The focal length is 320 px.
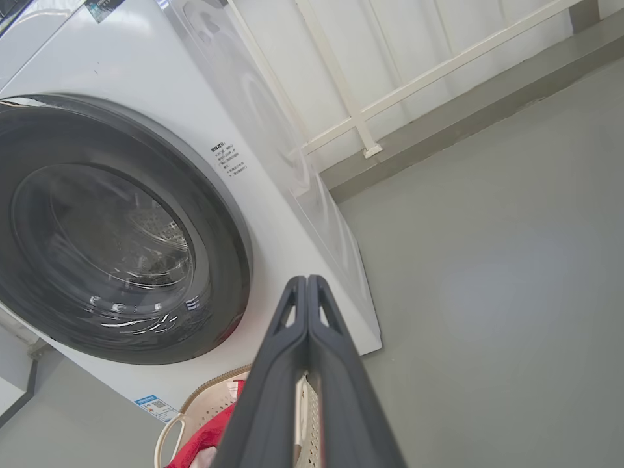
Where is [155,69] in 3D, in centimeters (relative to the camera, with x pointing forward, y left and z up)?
(34.5, 17.5, 18.6)

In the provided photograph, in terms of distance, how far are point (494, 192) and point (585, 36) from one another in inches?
28.36

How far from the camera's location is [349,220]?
3.373 ft

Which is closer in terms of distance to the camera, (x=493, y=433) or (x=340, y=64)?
(x=493, y=433)

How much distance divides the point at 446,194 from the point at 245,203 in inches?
25.55

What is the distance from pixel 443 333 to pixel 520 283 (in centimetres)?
16.2

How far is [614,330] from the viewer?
0.436 m

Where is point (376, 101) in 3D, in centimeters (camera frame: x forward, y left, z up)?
(108.9, -22.3, 45.4)

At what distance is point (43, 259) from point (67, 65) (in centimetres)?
32.6

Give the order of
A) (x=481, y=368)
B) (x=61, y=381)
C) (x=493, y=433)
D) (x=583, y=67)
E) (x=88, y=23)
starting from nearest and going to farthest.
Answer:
(x=88, y=23) < (x=493, y=433) < (x=481, y=368) < (x=583, y=67) < (x=61, y=381)

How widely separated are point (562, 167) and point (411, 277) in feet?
1.424

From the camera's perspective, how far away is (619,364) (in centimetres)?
40.3

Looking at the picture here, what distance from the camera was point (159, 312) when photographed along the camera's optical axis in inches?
21.04

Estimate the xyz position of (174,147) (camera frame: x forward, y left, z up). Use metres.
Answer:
(0.362, 0.159, 0.101)

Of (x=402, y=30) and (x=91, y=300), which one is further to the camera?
(x=402, y=30)

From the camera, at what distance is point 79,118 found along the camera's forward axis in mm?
333

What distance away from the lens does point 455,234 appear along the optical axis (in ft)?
2.462

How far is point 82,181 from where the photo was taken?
1.379ft

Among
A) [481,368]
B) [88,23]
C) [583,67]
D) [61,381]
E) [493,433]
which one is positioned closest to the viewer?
[88,23]

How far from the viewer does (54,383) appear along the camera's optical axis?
128.4 cm

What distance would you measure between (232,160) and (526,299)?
52.0 centimetres

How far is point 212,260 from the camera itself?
1.434 feet

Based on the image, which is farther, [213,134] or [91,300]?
[91,300]
